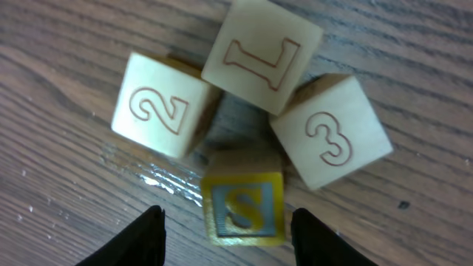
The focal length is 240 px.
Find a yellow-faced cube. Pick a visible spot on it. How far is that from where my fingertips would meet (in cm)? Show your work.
Where the fingertips would meet: at (233, 220), depth ≈ 9.5 cm
Yellow-faced cube: at (242, 181), depth ≈ 8.6 cm
Forward = object depth - fingertip depth = 8.6 - 9.5 = -0.9 cm
Right of the fingertips ≈ 0.3 cm
Down from the fingertips ≈ -1.7 cm
Distance = √(forward² + right² + down²) = √((-0.9)² + 0.3² + (-1.7)²) = 1.9 cm
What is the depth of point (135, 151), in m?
0.12
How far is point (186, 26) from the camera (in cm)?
10.5
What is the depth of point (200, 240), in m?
0.13
